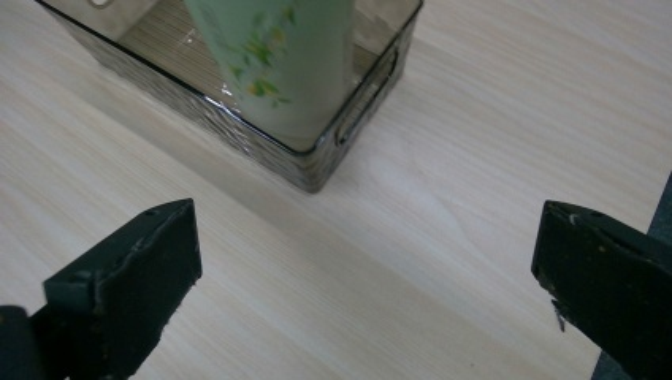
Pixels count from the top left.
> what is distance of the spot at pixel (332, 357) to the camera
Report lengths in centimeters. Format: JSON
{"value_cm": 24}
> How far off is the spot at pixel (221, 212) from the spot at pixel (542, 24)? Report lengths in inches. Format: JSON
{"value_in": 14}
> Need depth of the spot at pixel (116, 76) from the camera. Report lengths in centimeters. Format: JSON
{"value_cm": 32}
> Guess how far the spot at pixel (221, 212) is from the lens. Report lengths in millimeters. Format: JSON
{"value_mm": 273}
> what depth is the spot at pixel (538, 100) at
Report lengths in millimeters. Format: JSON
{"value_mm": 302}
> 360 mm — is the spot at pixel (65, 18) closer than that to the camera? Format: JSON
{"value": true}
